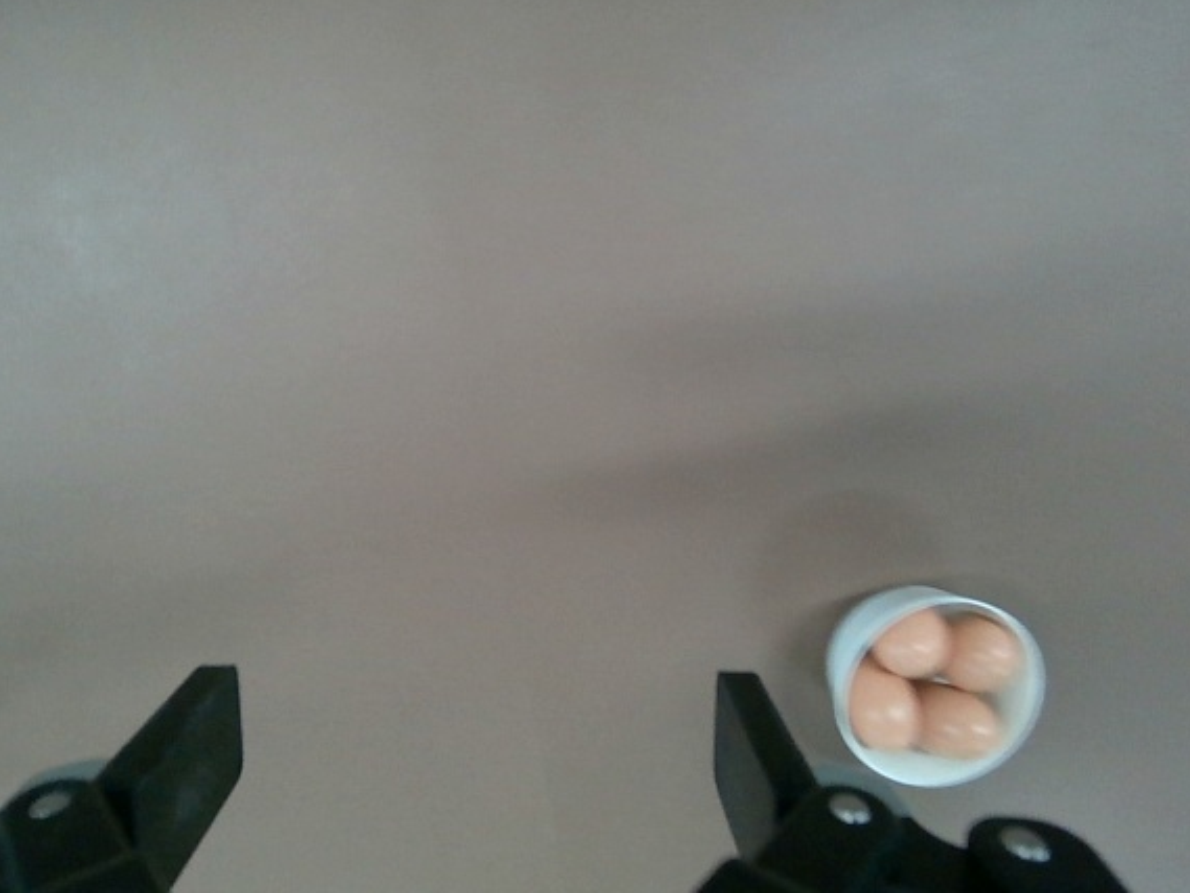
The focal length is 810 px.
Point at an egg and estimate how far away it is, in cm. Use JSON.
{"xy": [912, 647], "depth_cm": 44.6}
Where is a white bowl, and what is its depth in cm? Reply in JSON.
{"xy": [1019, 703], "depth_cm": 46.4}
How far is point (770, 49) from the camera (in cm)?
43.4
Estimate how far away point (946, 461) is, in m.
0.480
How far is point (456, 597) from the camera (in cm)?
48.2
